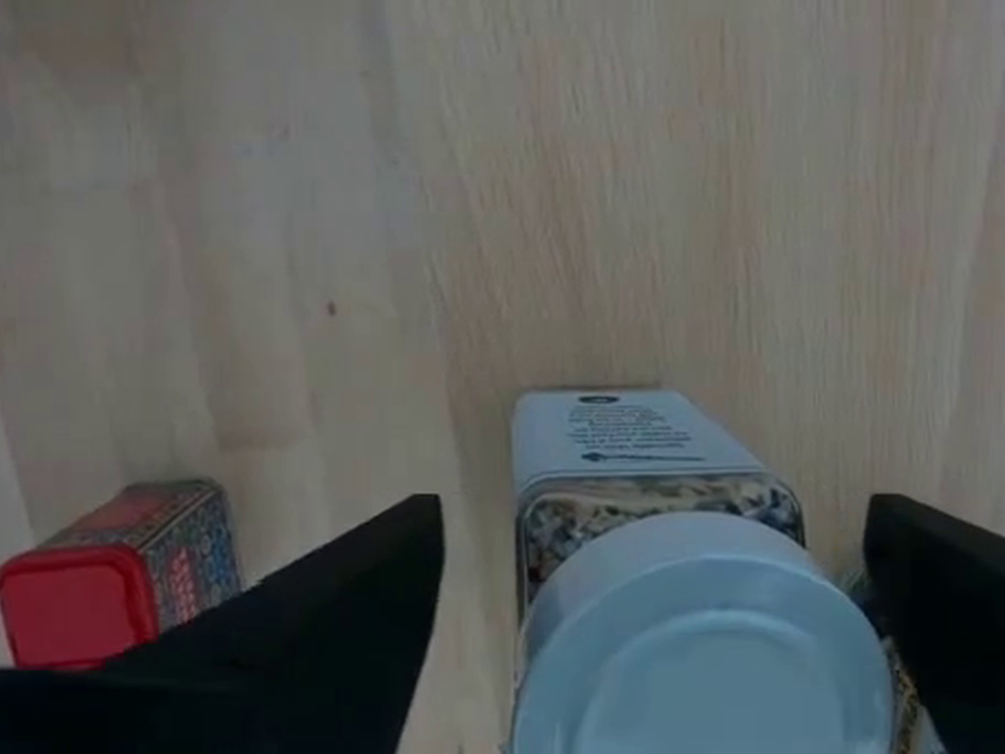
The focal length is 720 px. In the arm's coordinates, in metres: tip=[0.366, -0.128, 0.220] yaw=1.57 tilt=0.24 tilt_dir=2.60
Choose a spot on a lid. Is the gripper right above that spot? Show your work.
Lid: pixel (706, 686)
Spot straight below the gripper: (659, 522)
Offset right in the picture: about -0.002 m
Offset up in the picture: about -0.007 m
Picture right, in the arm's axes = (cos(yaw), sin(yaw)) = (cos(1.57), sin(1.57)) = (0.001, 1.000)
Picture up, in the arm's axes = (-sin(yaw), cos(yaw)) = (-1.000, 0.001)
Move = offset right * picture right + offset up * picture up = -0.002 * (0.001, 1.000) + (-0.007) * (-1.000, 0.001) = (0.007, -0.002) m
Goal = tip + move = (0.366, -0.128) + (0.007, -0.002) = (0.373, -0.130) m
Length of the move = sqrt(0.007^2 + (-0.002)^2) = 0.007 m
Lined up (within 0.02 m)? 0.007 < 0.02, so yes
